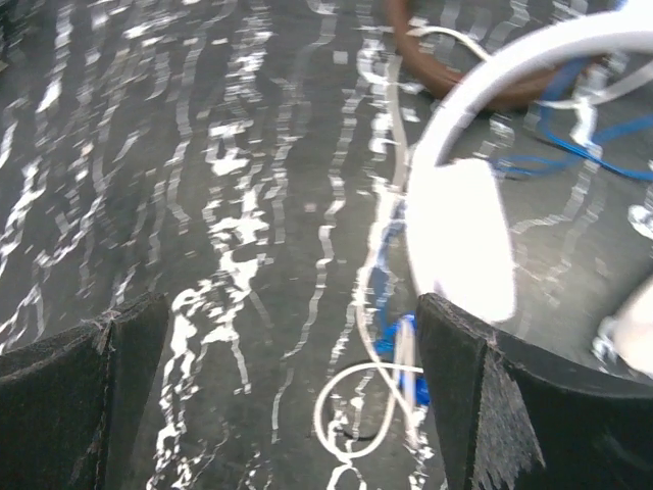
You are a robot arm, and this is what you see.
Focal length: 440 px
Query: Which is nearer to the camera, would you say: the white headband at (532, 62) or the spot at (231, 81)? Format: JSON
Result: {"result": "white headband at (532, 62)"}
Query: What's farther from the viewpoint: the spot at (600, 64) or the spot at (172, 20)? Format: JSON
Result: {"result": "spot at (172, 20)"}
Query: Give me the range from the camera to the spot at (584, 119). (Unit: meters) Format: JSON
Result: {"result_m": 0.284}
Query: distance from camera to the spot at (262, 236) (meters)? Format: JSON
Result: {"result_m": 0.327}
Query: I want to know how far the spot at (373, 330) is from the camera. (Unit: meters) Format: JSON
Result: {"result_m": 0.301}
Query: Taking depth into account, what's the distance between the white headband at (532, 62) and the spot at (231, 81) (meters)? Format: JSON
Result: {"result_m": 0.216}
